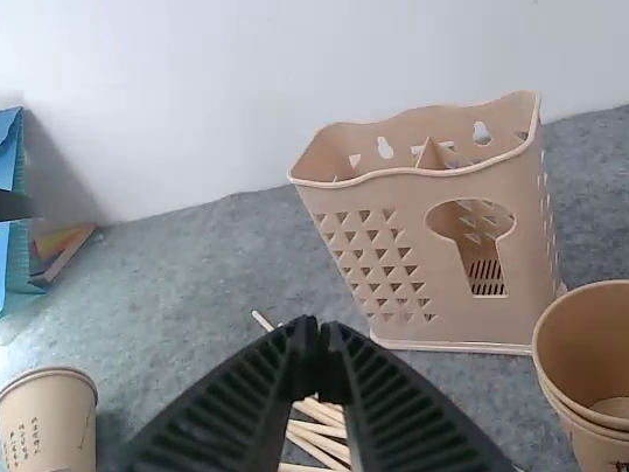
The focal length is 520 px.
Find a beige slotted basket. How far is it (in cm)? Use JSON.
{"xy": [432, 240], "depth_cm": 31.2}
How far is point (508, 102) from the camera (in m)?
0.313
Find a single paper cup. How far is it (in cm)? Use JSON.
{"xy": [47, 425], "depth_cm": 36.8}
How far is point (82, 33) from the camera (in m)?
0.583
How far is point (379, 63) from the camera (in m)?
0.562
